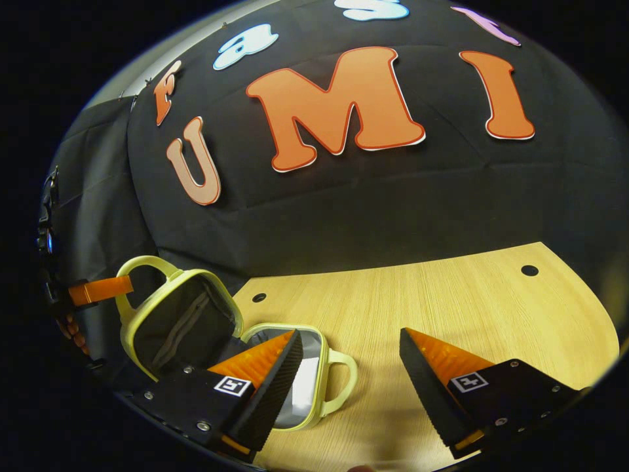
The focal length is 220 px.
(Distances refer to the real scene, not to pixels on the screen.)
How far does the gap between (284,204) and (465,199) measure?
0.469 metres

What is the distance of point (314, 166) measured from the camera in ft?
1.553

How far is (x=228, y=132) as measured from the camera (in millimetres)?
477

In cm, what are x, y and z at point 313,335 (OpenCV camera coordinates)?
(-0.8, 22.9, 38.9)

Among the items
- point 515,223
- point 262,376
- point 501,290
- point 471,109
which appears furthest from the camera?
point 515,223

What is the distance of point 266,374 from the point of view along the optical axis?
0.089m

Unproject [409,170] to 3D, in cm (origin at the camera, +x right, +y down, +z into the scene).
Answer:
(20.8, -17.0, 41.6)

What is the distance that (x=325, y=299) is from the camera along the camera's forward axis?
57.3cm

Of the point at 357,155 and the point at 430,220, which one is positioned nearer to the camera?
the point at 357,155

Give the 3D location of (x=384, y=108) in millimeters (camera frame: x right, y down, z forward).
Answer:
(135, -305, 348)

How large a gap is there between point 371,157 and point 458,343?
1.593 feet

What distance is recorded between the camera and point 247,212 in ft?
1.979

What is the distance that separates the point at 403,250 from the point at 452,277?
6.61 inches

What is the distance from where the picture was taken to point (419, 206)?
46.3cm

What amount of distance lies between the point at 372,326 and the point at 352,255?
9.88 inches

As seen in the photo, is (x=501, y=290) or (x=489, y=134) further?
(x=501, y=290)

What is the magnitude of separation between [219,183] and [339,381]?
63.7 centimetres

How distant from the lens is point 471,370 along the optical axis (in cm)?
6.3

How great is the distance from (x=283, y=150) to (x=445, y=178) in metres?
0.391

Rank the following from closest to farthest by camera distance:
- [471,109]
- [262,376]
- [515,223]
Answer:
[262,376], [471,109], [515,223]

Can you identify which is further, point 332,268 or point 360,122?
point 332,268

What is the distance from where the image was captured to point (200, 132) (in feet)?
1.600

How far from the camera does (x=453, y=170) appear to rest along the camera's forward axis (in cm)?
38.3
